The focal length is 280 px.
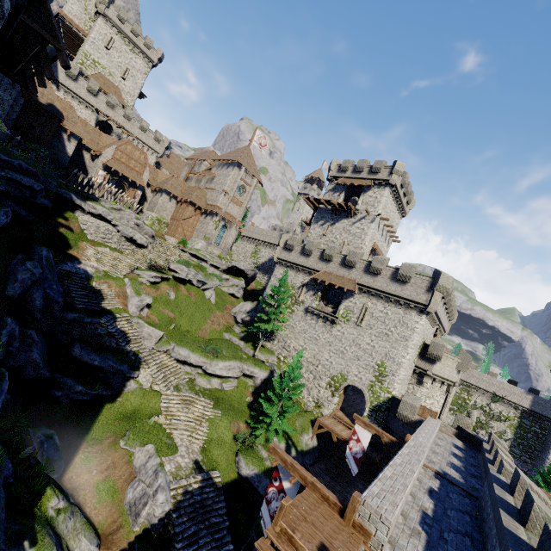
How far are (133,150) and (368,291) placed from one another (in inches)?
1449

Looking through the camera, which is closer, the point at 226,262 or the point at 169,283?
the point at 169,283

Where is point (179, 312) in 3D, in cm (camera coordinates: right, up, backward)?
(-1088, -415, -3122)

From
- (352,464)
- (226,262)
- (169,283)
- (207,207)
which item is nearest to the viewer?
(352,464)

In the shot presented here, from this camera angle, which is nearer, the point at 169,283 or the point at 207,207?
the point at 169,283

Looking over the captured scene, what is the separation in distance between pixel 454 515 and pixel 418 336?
1717 cm

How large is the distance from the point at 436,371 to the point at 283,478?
991 inches

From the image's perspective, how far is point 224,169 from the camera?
152ft

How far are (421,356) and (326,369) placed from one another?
33.5 feet

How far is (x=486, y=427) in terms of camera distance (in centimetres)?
4803

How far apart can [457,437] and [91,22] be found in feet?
264

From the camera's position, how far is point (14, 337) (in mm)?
18109

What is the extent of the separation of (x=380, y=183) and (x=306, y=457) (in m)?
35.2

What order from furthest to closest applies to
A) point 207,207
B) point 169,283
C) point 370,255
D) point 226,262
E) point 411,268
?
point 226,262
point 207,207
point 370,255
point 169,283
point 411,268

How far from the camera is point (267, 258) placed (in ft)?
188

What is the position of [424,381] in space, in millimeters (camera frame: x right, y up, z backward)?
(15681, -11162, -28922)

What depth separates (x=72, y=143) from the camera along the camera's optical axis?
1318 inches

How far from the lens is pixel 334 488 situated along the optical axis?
2050 cm

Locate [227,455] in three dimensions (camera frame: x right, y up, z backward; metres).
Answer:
(-3.65, -13.79, -21.06)

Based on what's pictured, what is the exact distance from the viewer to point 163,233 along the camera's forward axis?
44.5 m

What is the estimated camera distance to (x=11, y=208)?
68.9 ft

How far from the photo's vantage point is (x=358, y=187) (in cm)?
4241

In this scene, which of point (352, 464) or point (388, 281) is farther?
point (388, 281)
